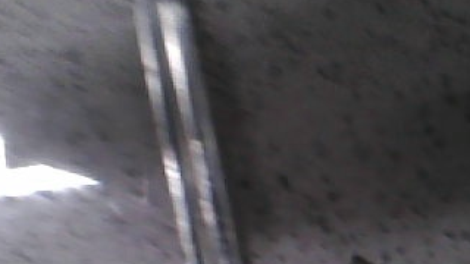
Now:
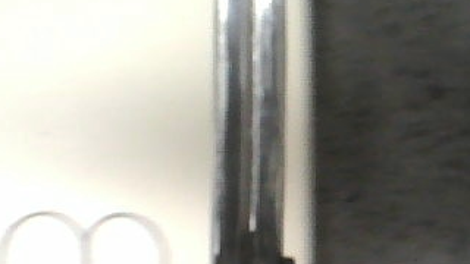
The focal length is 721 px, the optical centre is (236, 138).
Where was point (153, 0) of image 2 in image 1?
out of view
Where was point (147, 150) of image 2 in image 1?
out of view
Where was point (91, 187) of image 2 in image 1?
out of view
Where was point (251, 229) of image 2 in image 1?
moved
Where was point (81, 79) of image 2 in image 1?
out of view
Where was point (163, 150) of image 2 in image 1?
out of view
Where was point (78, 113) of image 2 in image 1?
out of view
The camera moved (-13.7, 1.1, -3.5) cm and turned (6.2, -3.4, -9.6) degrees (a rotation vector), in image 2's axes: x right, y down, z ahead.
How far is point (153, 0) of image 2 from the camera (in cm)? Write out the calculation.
Same point in image 1: out of view, so can't triangulate
Estimated depth ≈ 19.4 cm
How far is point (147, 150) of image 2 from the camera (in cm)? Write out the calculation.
Same point in image 1: out of view, so can't triangulate
Estimated depth ≈ 20.0 cm
